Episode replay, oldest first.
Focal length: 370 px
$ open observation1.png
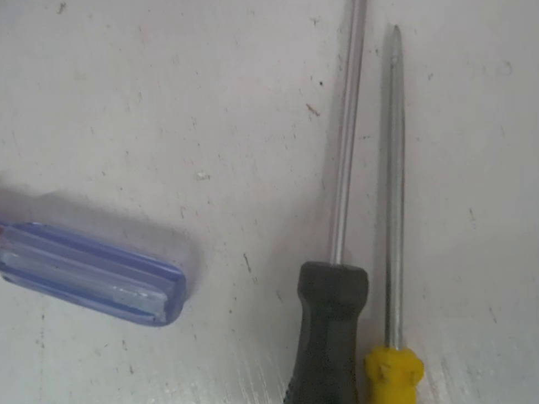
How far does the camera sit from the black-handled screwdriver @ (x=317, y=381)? 0.098 m
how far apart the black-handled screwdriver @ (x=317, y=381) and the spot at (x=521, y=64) 0.106 m
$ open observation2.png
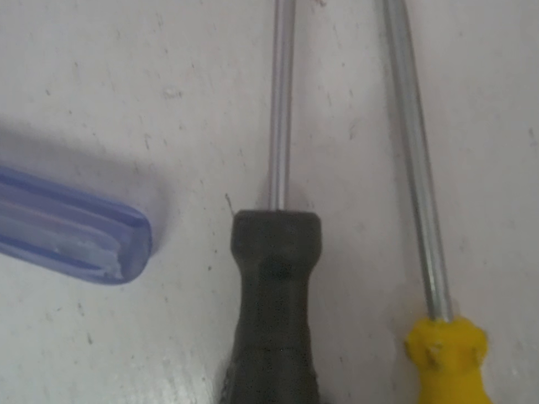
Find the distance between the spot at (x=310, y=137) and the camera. 0.092 m
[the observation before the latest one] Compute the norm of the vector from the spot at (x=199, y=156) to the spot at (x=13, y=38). 0.079 m
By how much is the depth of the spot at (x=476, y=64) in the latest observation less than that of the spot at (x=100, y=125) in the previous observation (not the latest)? 0.037 m
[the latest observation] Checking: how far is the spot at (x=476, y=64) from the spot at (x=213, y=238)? 0.072 m
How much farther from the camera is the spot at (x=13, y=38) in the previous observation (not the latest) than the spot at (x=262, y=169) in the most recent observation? 0.034 m
